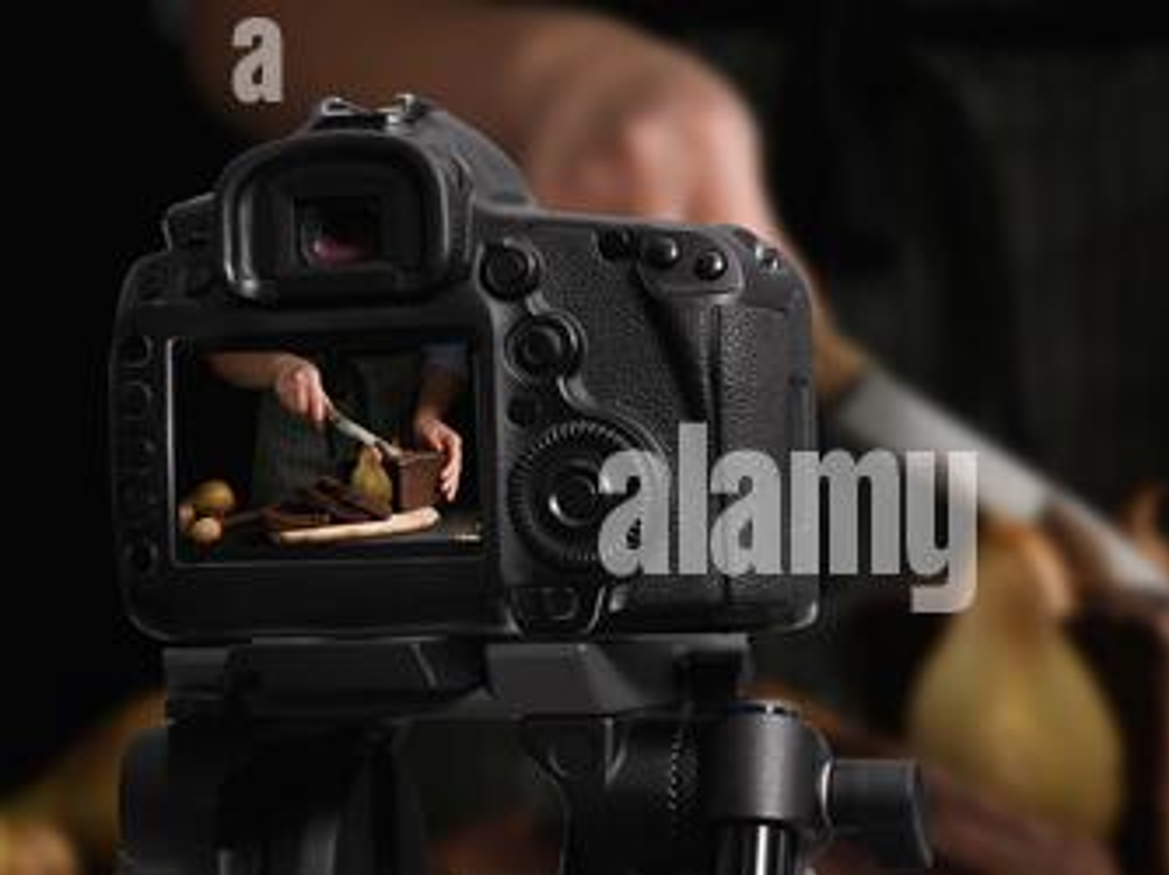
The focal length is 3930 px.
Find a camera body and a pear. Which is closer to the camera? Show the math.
Camera body: pixel (523, 393), depth ≈ 87.5 cm
Pear: pixel (1020, 694), depth ≈ 139.1 cm
Comparison: 87.5 < 139.1
Closer to the camera: camera body
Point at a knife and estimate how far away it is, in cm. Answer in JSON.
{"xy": [999, 467], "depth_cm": 144.7}
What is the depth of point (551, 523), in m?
0.870
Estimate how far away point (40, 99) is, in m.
1.568
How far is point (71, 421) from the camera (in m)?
1.560
